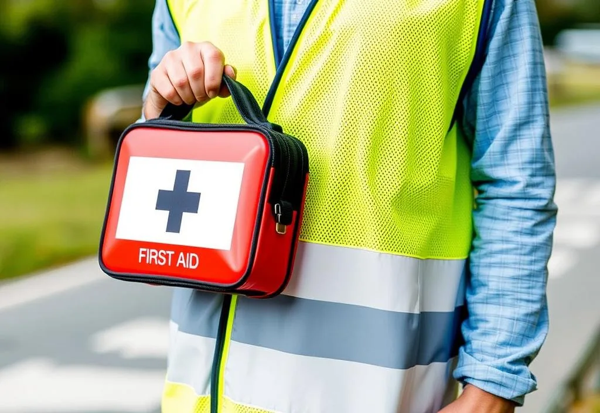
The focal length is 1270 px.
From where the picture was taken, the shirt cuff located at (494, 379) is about 144 cm away.
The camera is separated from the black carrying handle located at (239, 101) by 141 cm.
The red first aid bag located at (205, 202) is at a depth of 141 cm.
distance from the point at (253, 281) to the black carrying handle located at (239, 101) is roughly 20 cm
